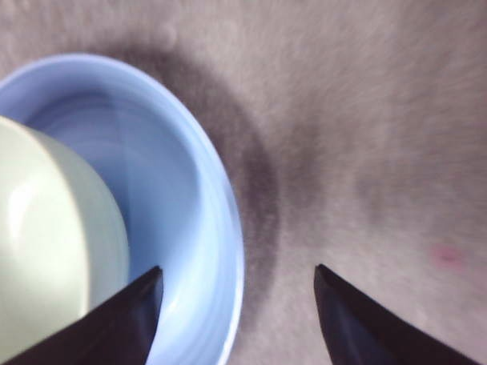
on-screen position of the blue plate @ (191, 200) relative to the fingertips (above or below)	above
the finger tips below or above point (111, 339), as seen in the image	above
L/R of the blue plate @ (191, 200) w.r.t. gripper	left
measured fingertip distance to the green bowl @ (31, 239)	5.8 inches
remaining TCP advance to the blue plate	2.8 inches
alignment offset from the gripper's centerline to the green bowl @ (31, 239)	left by 4.7 inches, down by 1.2 inches
